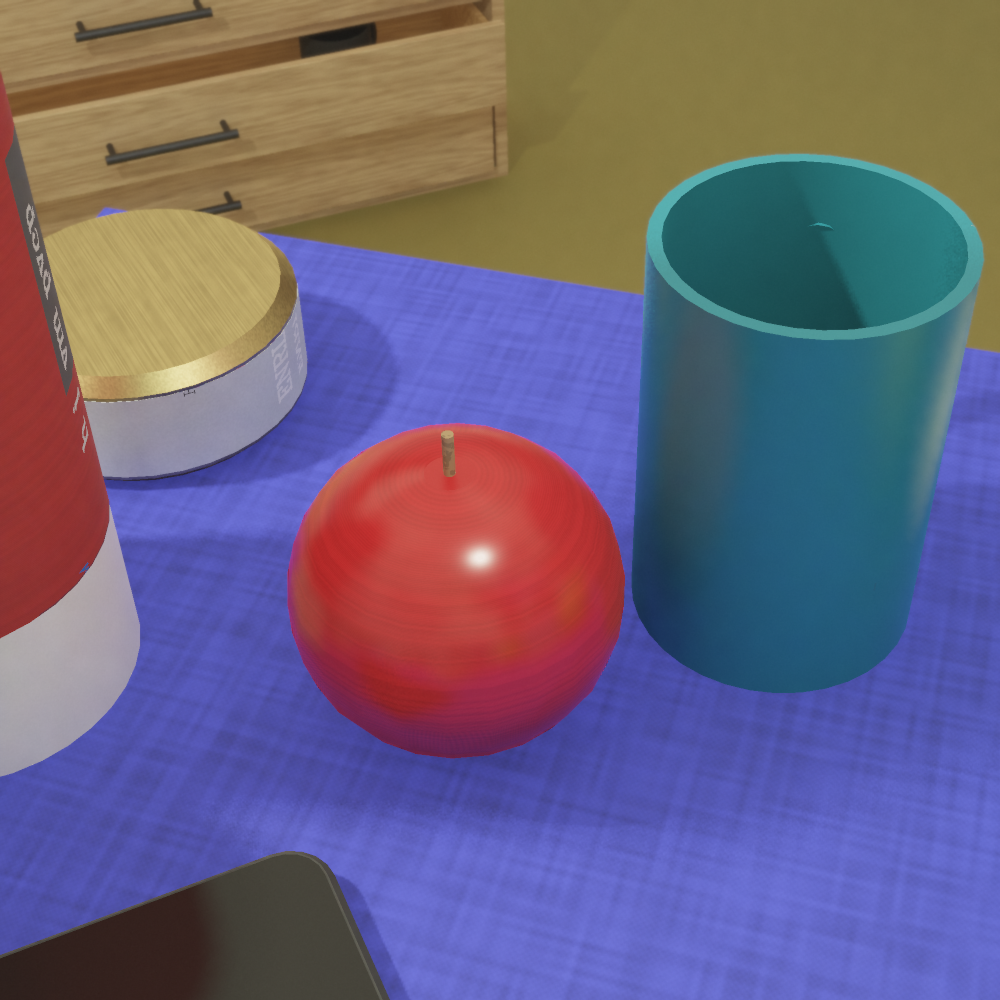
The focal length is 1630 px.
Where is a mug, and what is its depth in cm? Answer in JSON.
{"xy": [794, 418], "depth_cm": 31.6}
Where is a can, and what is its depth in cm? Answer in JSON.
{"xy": [178, 337], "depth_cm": 41.6}
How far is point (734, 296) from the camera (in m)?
0.371
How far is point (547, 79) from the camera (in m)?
2.293
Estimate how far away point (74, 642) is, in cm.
35.0
